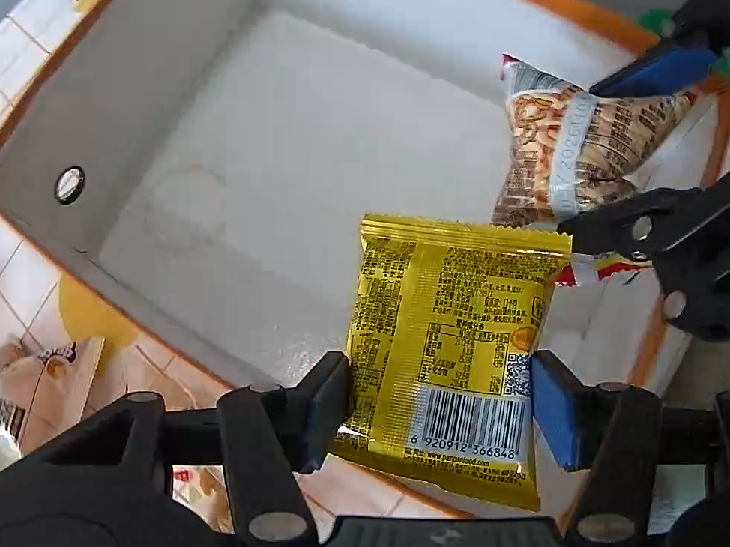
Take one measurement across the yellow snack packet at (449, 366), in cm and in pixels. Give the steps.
Actual size ≈ 6.9 cm
Opposite edges: (435, 483), (467, 224)
Size in pixels = √((467 - 435)² + (483 - 224)²) = 261 px
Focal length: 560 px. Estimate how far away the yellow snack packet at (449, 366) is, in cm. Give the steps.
Depth = focal length · actual size / size in pixels = 560 · 6.9 / 261 = 14.8 cm
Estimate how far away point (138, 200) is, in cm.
29.1
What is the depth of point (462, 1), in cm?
27.0
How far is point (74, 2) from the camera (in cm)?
33.9
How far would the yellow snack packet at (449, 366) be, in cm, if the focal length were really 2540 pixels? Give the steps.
Depth = focal length · actual size / size in pixels = 2540 · 6.9 / 261 = 67.1 cm
